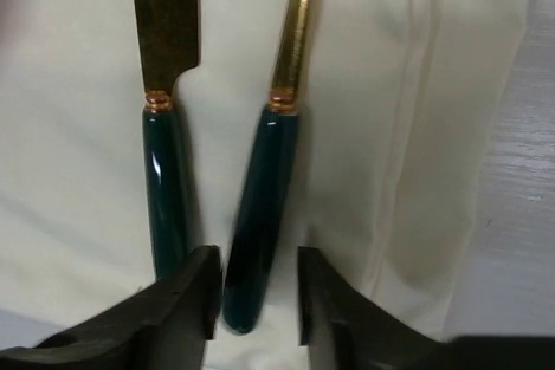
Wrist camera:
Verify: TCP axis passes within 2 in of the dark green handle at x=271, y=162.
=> Yep
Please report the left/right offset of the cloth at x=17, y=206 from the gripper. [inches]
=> Around 3.7 in left.
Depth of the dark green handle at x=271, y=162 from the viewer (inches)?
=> Approximately 4.9 in.
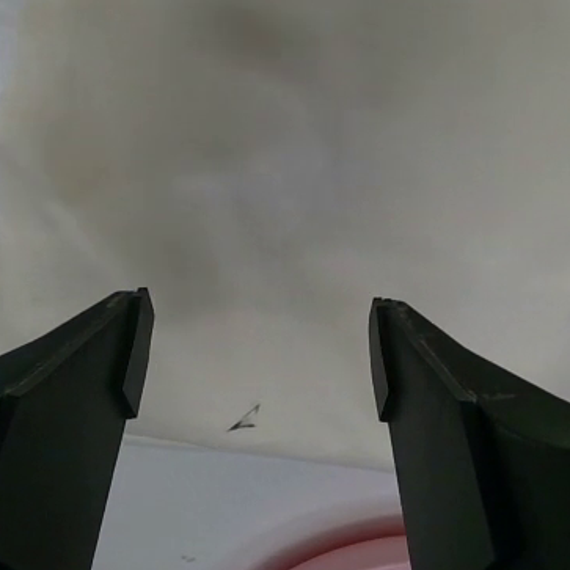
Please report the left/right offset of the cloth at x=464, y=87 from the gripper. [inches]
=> Around 2.5 in right.
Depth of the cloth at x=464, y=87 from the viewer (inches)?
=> Approximately 7.6 in.
